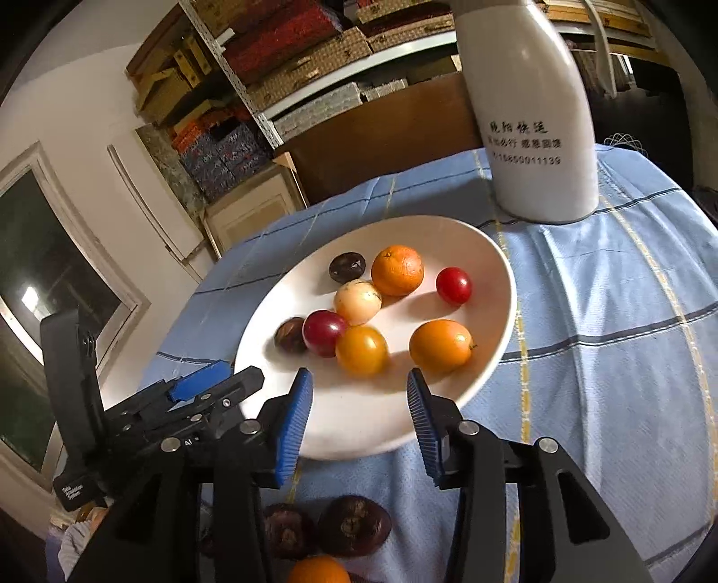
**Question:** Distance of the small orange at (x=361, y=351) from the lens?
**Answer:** 18.9 centimeters.

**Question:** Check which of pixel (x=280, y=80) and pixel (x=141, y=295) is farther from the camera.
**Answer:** Pixel (x=141, y=295).

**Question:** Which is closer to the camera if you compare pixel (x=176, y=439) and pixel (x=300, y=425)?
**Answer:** Pixel (x=176, y=439).

